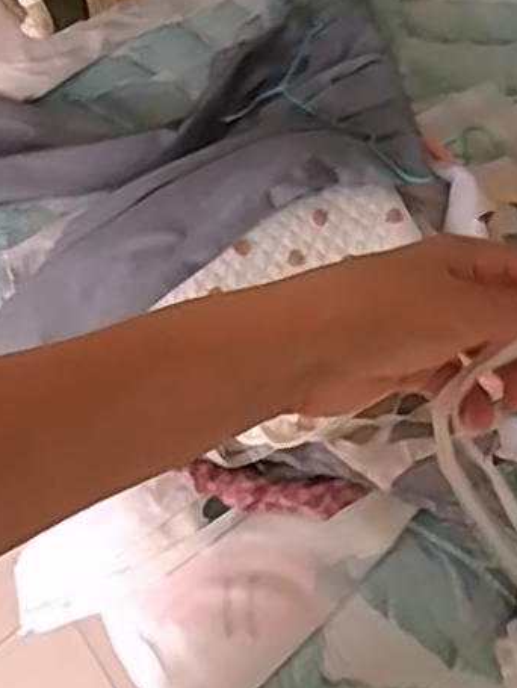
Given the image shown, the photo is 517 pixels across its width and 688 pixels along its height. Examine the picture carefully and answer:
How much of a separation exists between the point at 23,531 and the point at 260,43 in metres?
0.86

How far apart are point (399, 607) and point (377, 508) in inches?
3.45

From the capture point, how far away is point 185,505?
930 mm

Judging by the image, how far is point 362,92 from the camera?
99.1 cm

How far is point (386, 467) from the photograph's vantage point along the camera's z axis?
855 millimetres

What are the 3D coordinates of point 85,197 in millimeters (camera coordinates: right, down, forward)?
(-198, -170, 1068)

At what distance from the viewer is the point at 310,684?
89.9 centimetres

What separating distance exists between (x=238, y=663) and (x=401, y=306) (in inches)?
26.15

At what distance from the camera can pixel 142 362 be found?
32.7cm

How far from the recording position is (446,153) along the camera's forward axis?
985 mm

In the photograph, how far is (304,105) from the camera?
101.2cm

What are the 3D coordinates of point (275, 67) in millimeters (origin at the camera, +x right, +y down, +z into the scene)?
(20, -329, 1078)

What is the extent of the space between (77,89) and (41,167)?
12.5cm

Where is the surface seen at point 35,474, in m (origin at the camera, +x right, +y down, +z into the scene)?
(-0.074, 0.041, 0.326)

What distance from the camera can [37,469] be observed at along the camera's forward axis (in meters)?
0.33

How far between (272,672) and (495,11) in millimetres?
829

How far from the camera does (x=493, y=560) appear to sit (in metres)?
0.93

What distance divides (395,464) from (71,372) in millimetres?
563
